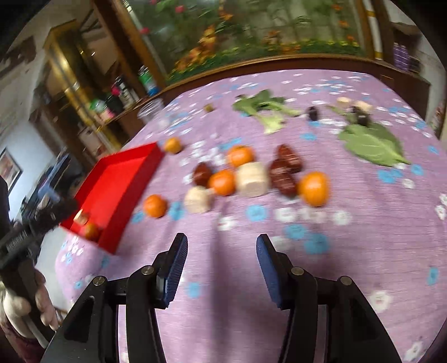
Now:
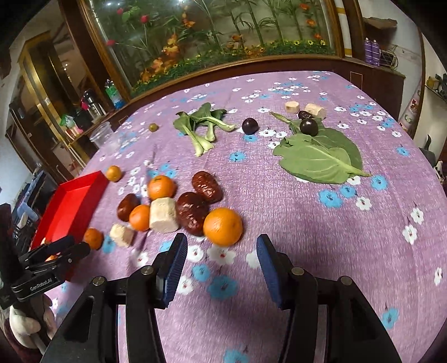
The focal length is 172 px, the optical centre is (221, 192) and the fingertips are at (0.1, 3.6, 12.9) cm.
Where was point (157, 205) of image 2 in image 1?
[249, 168]
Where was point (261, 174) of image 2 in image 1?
[332, 152]
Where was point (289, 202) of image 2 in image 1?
[358, 176]
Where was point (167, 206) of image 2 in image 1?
[260, 169]
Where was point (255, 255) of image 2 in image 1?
[342, 215]
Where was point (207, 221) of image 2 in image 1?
[306, 182]
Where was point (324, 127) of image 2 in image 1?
[372, 122]
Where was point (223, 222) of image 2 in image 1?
[322, 183]
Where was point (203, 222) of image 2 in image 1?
[296, 185]
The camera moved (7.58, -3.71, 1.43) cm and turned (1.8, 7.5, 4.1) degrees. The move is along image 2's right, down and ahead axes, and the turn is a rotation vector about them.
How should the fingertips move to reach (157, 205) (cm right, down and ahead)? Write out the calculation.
In image 1: (249, 168)
Lens distortion: small
With the camera's turn undone = (249, 168) rotated by (-1.8, -7.5, -4.1) degrees = (225, 173)
Parallax in x = 225 − 157 = 68 px
Pixels from centre = 225 − 221 = 4 px
Depth = (focal length × move right − pixels from centre × move ahead) ÷ parallax = (172 × 7.58 − 4 × 1.43) ÷ 68 = (1303.76 − 5.72) ÷ 68 = 1298.04 ÷ 68 = 19.1 cm
Right of the camera ≈ -7.4 cm
Down from the camera ≈ 1.5 cm
From the fingertips = (right, down, depth) − fingertips = (-7.4, 1.5, 19.1) − (0.1, 3.6, 12.9) = (-7.5, -2.1, 6.2) cm
Between the fingers? no
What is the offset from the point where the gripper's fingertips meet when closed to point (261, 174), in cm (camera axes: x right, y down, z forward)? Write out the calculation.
In image 1: (332, 152)
Lens distortion: too large to triangulate
Depth ≈ 20.8 cm
Right of the camera ≈ 5.1 cm
Down from the camera ≈ -2.3 cm
From the fingertips = (right, down, depth) − fingertips = (5.1, -2.3, 20.8) − (0.1, 3.6, 12.9) = (5.0, -5.9, 7.9) cm
Between the fingers? no
